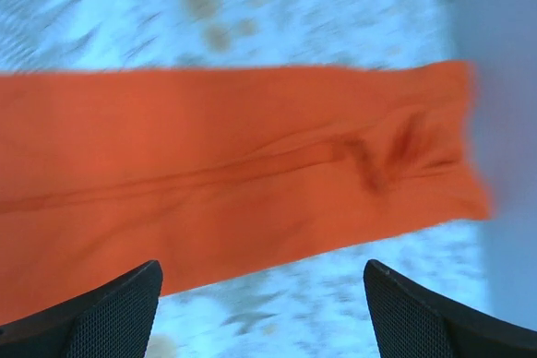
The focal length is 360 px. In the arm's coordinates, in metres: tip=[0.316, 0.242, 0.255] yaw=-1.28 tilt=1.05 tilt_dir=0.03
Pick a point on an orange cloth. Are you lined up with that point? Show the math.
Orange cloth: pixel (220, 175)
Spot straight below the gripper: (168, 267)
Gap right in the image ≈ 0.048 m
Gap up in the image ≈ 0.094 m
Image right, in the arm's axes = (cos(yaw), sin(yaw)) = (cos(-1.28), sin(-1.28)) = (0.287, -0.958)
Image up, in the arm's axes = (-sin(yaw), cos(yaw)) = (0.958, 0.287)
Move = gap right · image right + gap up · image up = 0.048 · (0.287, -0.958) + 0.094 · (0.958, 0.287) = (0.104, -0.019) m
Goal = tip + move = (0.316, 0.242) + (0.104, -0.019) = (0.420, 0.223) m
Length of the move = √(0.104² + (-0.019)²) = 0.106 m
Lined up (within 0.02 m)? 0.106 ≥ 0.02, so no
